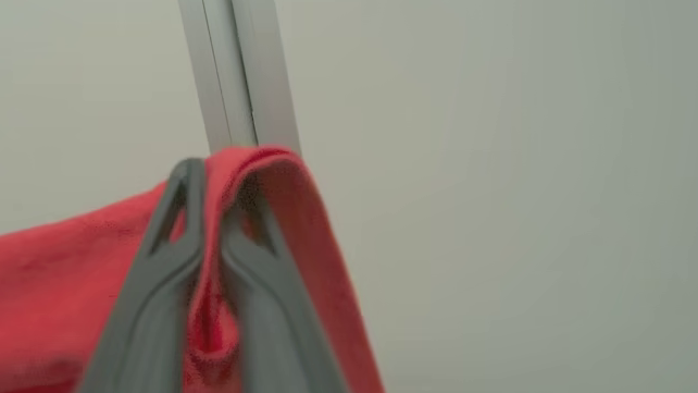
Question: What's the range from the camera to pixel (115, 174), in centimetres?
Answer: 39.6 cm

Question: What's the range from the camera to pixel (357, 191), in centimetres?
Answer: 39.2 cm

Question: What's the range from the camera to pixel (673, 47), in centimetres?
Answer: 36.3 cm

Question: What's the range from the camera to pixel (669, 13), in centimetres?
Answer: 35.9 cm

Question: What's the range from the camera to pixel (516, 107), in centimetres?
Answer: 37.4 cm

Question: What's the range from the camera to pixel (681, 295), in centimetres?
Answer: 40.5 cm

